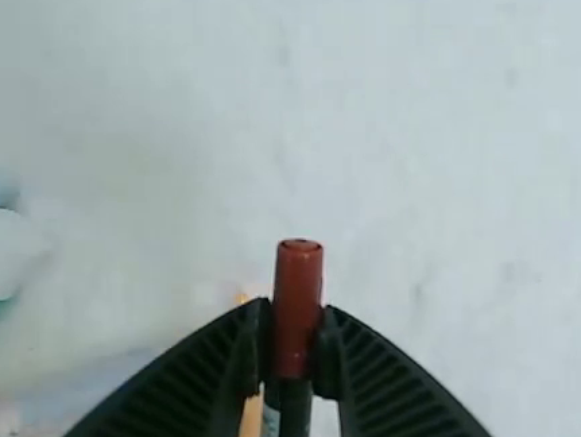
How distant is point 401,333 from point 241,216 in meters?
0.063

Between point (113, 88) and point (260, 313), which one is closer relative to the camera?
point (260, 313)

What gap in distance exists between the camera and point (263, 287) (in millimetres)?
197

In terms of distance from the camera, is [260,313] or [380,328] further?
[380,328]

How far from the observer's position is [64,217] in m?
0.201

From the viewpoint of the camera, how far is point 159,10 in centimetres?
18.1

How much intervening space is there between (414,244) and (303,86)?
0.059 meters

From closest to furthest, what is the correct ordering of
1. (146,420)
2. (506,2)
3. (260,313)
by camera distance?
(146,420) → (260,313) → (506,2)

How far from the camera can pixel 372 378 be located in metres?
0.108

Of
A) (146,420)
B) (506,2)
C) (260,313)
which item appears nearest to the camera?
(146,420)

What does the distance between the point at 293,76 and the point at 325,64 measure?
0.034 ft

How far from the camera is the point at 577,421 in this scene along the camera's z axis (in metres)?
0.192

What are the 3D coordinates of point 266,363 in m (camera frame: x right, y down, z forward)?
(-0.005, 0.030, 0.126)

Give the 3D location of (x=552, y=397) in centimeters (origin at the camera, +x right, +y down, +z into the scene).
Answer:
(8.4, 5.7, 19.2)

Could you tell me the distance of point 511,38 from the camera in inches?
6.69

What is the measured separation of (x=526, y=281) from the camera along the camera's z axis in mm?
186

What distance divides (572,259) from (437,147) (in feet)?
0.176

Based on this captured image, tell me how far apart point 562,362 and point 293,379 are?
0.350 ft

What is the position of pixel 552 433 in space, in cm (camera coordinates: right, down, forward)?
(8.4, 6.9, 19.4)

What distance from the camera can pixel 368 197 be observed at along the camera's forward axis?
0.187 metres

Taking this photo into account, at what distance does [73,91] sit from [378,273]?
0.110 m

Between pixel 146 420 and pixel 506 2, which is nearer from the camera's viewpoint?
pixel 146 420

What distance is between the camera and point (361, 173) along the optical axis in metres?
0.185
